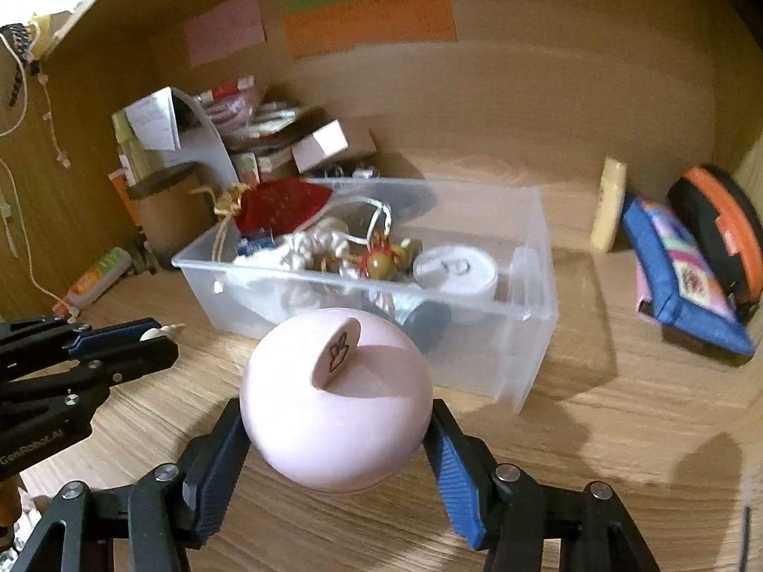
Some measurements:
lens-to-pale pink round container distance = 0.084 m
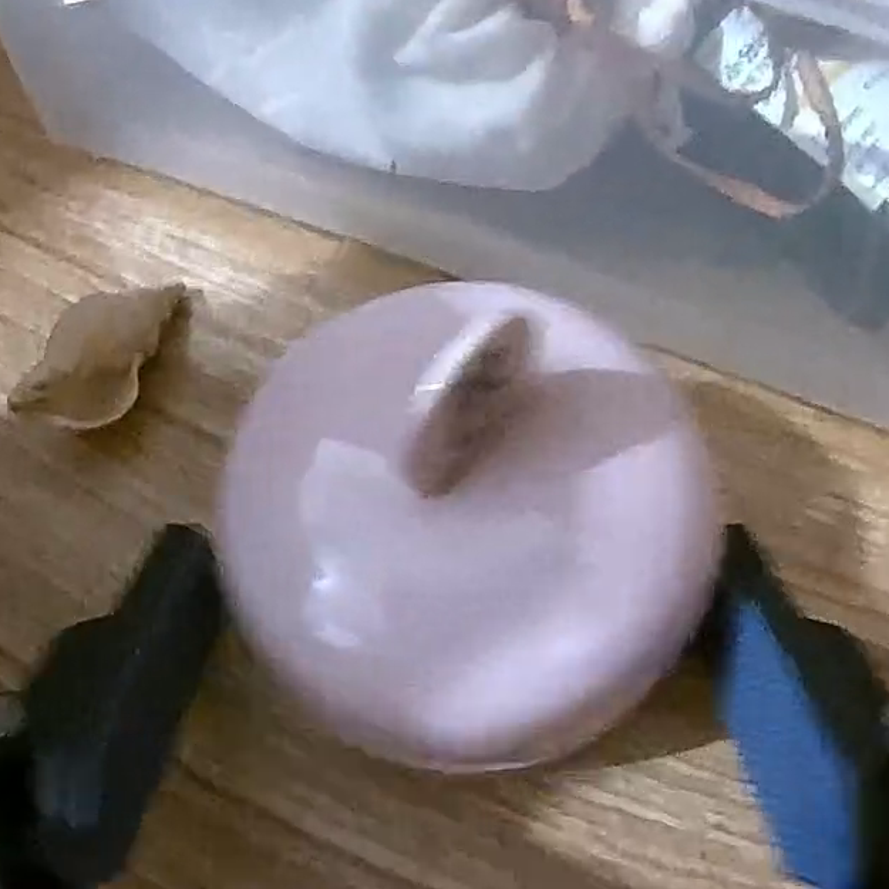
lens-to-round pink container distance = 0.087 m
